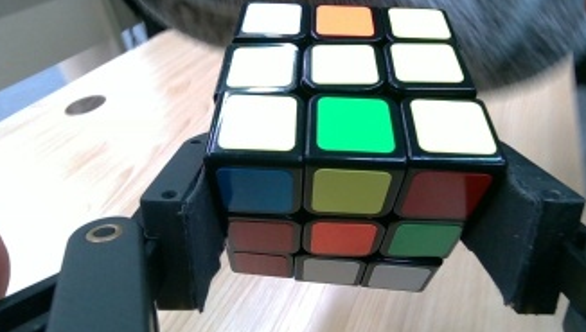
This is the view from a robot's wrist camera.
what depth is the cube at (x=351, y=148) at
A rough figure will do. I'd estimate 79 mm.
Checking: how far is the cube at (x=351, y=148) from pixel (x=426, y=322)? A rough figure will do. My estimate is 166 mm.
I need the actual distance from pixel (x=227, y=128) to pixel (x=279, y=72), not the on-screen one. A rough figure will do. Approximately 20 mm.
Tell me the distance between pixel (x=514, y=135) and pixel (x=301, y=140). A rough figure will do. Estimated: 303 mm.
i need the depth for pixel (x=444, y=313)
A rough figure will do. That's 210 mm.
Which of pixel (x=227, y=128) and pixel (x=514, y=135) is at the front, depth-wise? It looks like pixel (x=227, y=128) is nearer.
